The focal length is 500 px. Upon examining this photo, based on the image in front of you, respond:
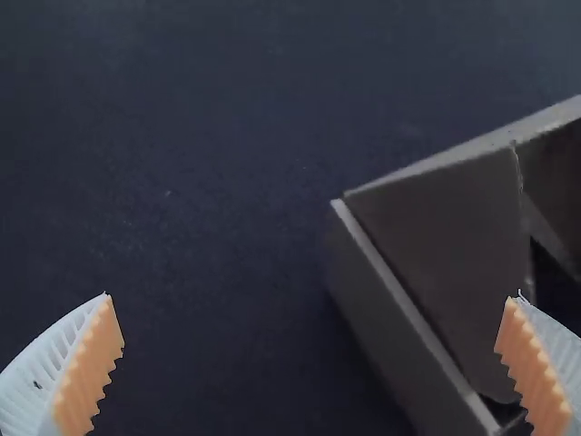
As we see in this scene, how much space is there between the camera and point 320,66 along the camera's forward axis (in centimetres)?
41.1

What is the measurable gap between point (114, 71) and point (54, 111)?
6.8 cm

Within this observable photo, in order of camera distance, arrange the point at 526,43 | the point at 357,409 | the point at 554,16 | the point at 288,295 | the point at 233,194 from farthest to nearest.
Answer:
the point at 554,16 > the point at 526,43 > the point at 233,194 > the point at 288,295 > the point at 357,409

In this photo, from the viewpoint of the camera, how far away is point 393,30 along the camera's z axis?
44.6 centimetres

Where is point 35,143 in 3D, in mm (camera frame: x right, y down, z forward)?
(-238, -71, 362)

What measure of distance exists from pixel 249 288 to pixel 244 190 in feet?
0.24

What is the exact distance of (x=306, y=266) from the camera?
1.027 ft

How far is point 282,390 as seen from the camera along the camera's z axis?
0.27m

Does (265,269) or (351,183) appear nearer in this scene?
(265,269)

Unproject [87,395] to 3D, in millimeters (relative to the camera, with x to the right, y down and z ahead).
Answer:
(-56, 42, 106)

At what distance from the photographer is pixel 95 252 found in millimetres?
312

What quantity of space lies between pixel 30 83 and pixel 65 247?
0.21 m

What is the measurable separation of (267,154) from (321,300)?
0.386 ft

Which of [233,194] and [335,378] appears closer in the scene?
[335,378]

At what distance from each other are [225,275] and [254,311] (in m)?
0.03

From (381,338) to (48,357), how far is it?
171mm

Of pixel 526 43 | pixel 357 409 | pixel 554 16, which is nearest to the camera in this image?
pixel 357 409

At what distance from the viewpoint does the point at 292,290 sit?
0.999 ft

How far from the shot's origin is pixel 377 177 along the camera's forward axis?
0.35 m

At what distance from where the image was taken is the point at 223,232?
0.32m

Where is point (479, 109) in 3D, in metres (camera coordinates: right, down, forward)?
(0.141, -0.100, 0.394)

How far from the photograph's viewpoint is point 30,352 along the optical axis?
0.330 ft

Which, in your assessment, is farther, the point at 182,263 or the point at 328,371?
the point at 182,263
